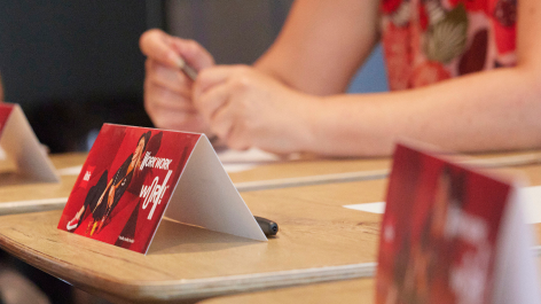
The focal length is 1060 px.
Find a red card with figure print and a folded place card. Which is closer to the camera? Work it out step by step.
Red card with figure print: pixel (153, 188), depth ≈ 77.8 cm
Folded place card: pixel (464, 275), depth ≈ 54.1 cm
Depths: 54.1 < 77.8
Answer: folded place card
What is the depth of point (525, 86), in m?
1.111
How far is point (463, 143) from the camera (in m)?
1.167
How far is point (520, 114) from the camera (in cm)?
113.2
